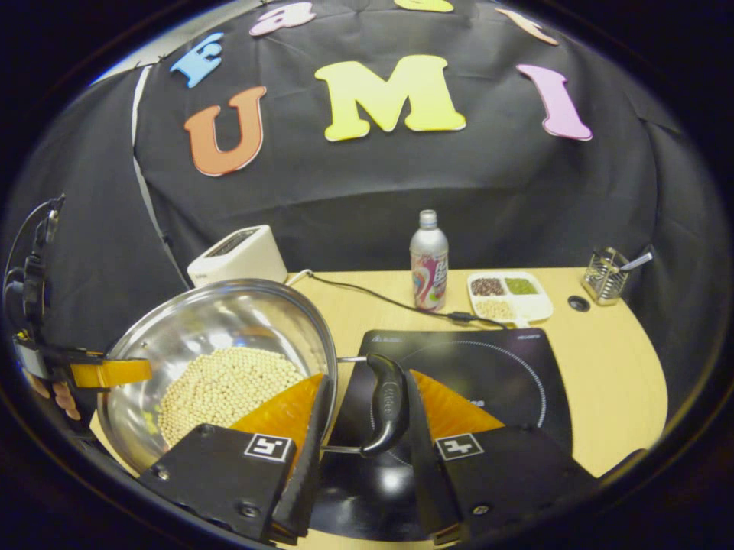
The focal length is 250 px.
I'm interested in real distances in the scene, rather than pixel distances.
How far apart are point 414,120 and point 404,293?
0.476 m

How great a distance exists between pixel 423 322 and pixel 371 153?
465 mm

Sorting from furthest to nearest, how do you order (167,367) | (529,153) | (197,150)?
1. (197,150)
2. (529,153)
3. (167,367)

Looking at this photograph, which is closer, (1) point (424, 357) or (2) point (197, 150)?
(1) point (424, 357)

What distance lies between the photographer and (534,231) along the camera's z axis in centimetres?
54.8

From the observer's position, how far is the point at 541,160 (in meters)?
0.439

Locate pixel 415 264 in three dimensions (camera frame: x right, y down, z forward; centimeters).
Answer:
(8.4, -2.0, 41.9)

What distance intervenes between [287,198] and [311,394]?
63.0cm

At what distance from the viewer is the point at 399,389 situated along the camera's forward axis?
118 millimetres

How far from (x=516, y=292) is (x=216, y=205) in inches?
33.54

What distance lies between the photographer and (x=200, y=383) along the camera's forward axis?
0.645ft

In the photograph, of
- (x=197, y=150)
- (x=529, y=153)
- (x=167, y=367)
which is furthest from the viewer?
(x=197, y=150)

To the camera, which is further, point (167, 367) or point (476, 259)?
point (476, 259)

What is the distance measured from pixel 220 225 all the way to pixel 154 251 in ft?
0.898

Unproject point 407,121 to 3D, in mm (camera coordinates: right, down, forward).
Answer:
(100, -428, 483)

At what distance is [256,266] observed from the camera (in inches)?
19.61

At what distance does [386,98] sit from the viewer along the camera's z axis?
460 mm

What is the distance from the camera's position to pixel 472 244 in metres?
0.612

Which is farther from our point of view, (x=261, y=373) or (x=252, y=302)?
(x=252, y=302)

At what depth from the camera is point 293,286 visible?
1.970 ft

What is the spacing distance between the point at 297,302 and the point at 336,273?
1.393 ft

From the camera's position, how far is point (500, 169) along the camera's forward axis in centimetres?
48.9

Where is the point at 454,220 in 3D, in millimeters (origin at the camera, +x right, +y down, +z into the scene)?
(225, -160, 590)
